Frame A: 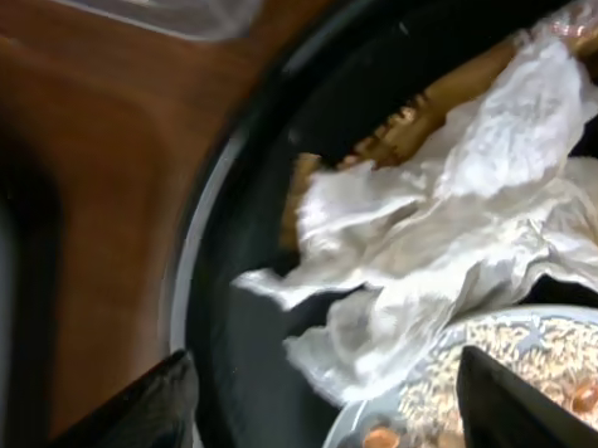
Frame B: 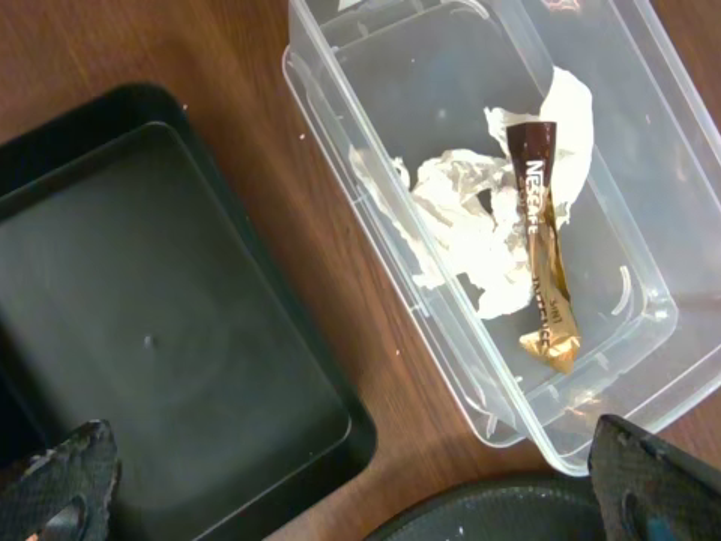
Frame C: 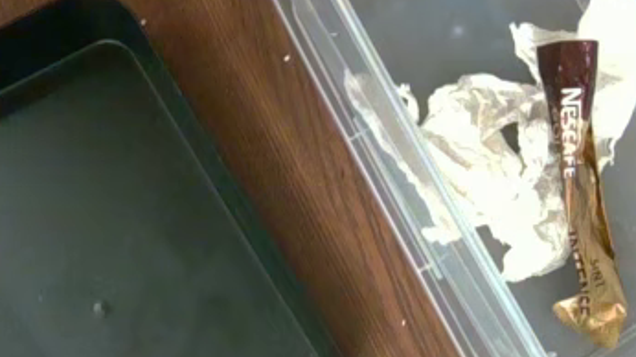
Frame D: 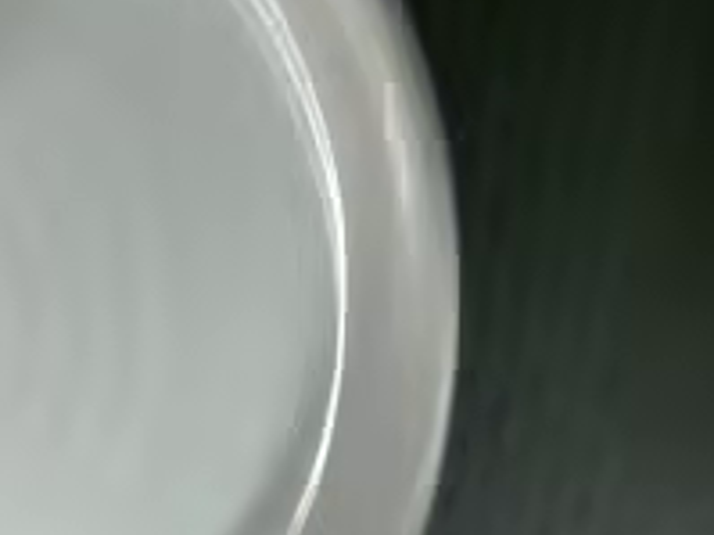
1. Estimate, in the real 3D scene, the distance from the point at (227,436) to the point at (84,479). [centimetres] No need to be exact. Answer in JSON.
{"answer_cm": 2}
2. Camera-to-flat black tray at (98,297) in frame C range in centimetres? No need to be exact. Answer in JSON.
{"answer_cm": 32}
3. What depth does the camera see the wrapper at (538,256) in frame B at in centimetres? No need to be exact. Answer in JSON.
{"answer_cm": 33}
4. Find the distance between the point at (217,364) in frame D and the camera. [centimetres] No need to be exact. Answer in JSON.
{"answer_cm": 16}
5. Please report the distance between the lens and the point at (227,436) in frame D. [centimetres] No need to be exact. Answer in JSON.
{"answer_cm": 16}
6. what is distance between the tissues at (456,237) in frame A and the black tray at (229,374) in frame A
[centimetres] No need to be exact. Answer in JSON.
{"answer_cm": 13}
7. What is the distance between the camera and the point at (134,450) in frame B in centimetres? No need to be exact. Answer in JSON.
{"answer_cm": 31}
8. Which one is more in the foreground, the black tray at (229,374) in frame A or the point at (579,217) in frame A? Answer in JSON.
{"answer": "point at (579,217) in frame A"}
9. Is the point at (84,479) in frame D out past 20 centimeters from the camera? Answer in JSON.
{"answer": false}
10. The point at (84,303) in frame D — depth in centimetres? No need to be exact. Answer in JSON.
{"answer_cm": 16}
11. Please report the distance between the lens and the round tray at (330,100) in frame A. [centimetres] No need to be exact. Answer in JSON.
{"answer_cm": 16}
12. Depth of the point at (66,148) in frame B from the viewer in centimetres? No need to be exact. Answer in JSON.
{"answer_cm": 30}
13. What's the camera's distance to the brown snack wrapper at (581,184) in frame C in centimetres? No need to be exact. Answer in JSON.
{"answer_cm": 32}
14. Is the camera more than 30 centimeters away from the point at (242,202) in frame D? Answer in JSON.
{"answer": false}
